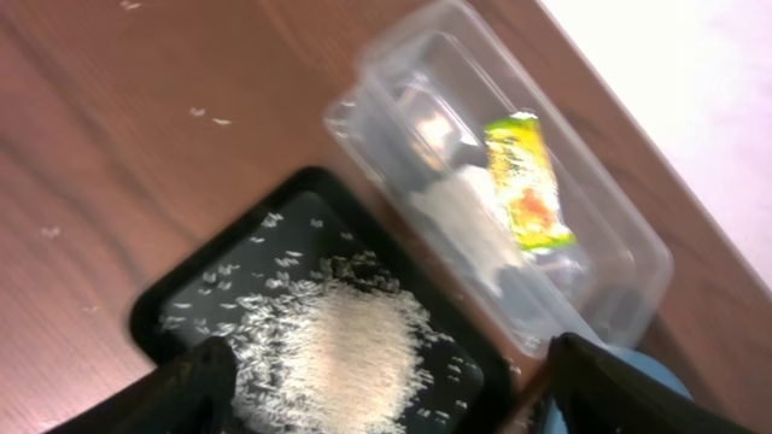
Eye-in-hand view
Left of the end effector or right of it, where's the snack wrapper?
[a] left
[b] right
b
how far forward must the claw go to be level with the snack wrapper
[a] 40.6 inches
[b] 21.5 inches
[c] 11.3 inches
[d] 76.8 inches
c
